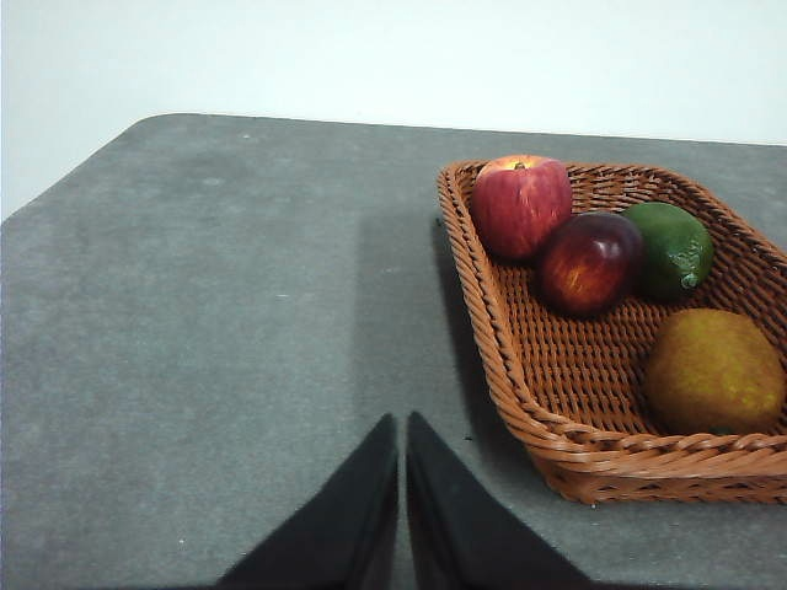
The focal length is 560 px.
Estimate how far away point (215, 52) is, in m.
0.653
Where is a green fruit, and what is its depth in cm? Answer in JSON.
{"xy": [679, 246], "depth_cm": 34.3}
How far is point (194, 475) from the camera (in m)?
0.247
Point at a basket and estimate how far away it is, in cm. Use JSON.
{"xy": [563, 375], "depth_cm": 30.5}
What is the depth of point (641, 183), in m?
0.439
